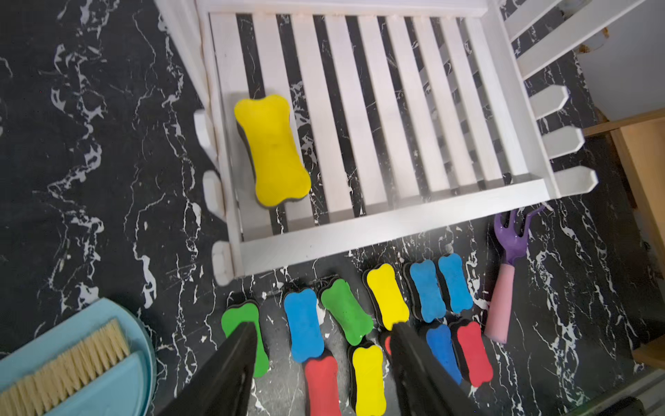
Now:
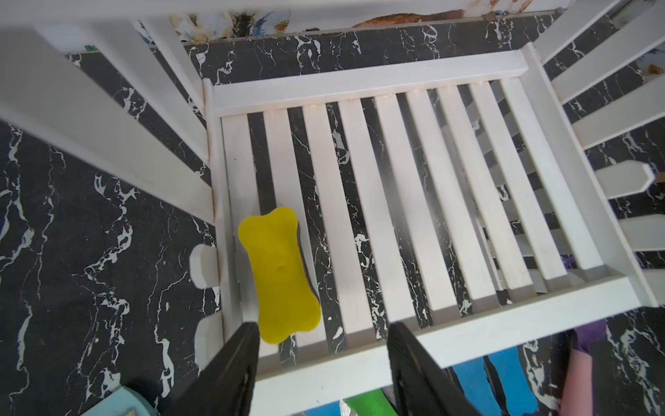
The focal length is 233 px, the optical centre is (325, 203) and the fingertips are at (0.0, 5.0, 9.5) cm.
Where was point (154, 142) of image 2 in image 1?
out of view
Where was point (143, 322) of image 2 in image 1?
[120, 240]
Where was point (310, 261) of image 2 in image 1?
[298, 149]
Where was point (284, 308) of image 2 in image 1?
[278, 178]
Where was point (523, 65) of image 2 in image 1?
[484, 5]
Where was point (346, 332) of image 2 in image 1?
[329, 211]
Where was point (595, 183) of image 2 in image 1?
[528, 105]
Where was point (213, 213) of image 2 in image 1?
[208, 94]
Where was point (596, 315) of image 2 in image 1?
[519, 204]
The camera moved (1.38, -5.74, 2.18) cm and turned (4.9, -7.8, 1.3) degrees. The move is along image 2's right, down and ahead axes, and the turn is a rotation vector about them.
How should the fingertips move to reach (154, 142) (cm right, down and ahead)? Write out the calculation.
Match in image 1: out of view, so can't triangulate
Depth by eye: about 9.2 cm
Right of the camera = (x - centre x) * depth / focal length = (154 - 325) * 9.2 / 233 = -6.8 cm
Down from the camera = (y - centre y) * depth / focal length = (142 - 203) * 9.2 / 233 = -2.4 cm
From the fingertips = (right, down, depth) - fingertips = (-6.8, -2.4, 9.2) - (0.0, 5.0, 9.5) = (-6.8, -7.4, -0.3) cm
Would the fingertips close on that exact spot? no
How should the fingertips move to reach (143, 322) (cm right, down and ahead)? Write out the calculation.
Match in image 1: (120, 240)
Lens distortion: small, but non-square pixels can throw off triangulation
Depth by eye: about 25.7 cm
Right of the camera: about -20.1 cm
Down from the camera: about 12.3 cm
From the fingertips = (right, down, depth) - fingertips = (-20.1, 12.3, 25.7) - (0.0, 5.0, 9.5) = (-20.1, 7.3, 16.2) cm
Would the fingertips close on that exact spot? no
